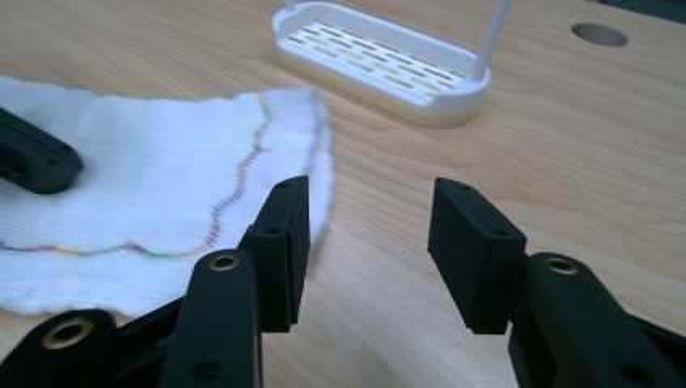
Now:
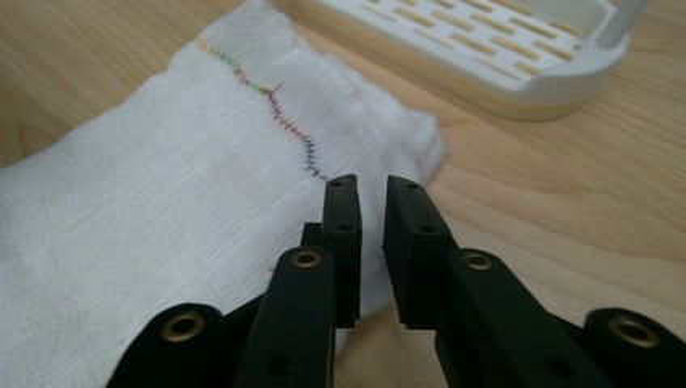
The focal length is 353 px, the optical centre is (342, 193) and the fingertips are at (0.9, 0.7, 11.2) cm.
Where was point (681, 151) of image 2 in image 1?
[531, 145]
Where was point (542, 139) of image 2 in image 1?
[446, 138]
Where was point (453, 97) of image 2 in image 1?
[388, 114]
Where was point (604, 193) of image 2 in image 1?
[483, 166]
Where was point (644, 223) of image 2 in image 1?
[507, 183]
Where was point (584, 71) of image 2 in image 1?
[464, 93]
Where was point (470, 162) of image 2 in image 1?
[399, 150]
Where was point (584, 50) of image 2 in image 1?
[465, 83]
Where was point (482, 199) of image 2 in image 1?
[406, 170]
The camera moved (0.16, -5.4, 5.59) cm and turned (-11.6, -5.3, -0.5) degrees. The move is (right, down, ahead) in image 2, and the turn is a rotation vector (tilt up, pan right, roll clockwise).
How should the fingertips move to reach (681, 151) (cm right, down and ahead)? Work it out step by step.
Same point in image 1: (531, 145)
Lens distortion: small
Corrected for the turn = (531, 145) rotated by (11.6, 5.3, 0.5) degrees = (588, 66)
Disparity in x = 588 − 681 = -93 px
Pixels from centre = 588 − 342 = 246 px
Depth = (focal length × move right − pixels from centre × move ahead) ÷ disparity = (353 × 0.16 − 246 × 5.59) ÷ (-93) = (56.48 − 1375.14) ÷ (-93) = -1318.66 ÷ (-93) = 14.2 cm
Right of the camera ≈ 13.8 cm
Down from the camera ≈ -1.7 cm
Offset = (right, down, depth) − fingertips = (13.8, -1.7, 14.2) − (0.9, 0.7, 11.2) = (12.9, -2.4, 3.0) cm
If I closed now, would that point be between the fingertips? no
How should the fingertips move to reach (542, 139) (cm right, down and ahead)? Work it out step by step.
Same point in image 1: (446, 138)
Lens distortion: small
Corrected for the turn = (446, 138) rotated by (11.6, 5.3, 0.5) degrees = (491, 59)
Disparity in y = 59 − 139 = -80 px
Pixels from centre = 59 − 193 = -134 px
Depth = (focal length × move down − pixels from centre × move ahead) ÷ disparity = (353 × (-5.4) − (-134) × 5.59) ÷ (-80) = (-1906.2 − (-749.06)) ÷ (-80) = -1157.14 ÷ (-80) = 14.5 cm
Right of the camera = (x − centre x) × depth ÷ focal length = (542 − 342) × 14.5 ÷ 353 = 8.2 cm
Down from the camera = (y − centre y) × depth ÷ focal length = (139 − 193) × 14.5 ÷ 353 = -2.2 cm
Offset = (right, down, depth) − fingertips = (8.2, -2.2, 14.5) − (0.9, 0.7, 11.2) = (7.3, -2.9, 3.3) cm
If I closed now, would that point be between the fingertips? no
